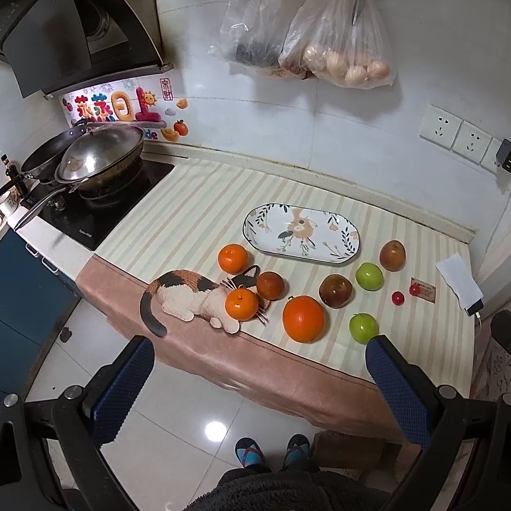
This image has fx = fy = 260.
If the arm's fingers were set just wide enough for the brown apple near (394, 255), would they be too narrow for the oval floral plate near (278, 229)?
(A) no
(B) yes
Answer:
(B) yes
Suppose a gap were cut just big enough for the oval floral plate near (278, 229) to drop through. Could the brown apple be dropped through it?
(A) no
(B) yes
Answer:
(B) yes
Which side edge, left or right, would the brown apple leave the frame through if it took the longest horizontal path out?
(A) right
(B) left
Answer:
(B) left
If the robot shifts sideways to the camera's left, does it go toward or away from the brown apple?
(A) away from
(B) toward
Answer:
(A) away from
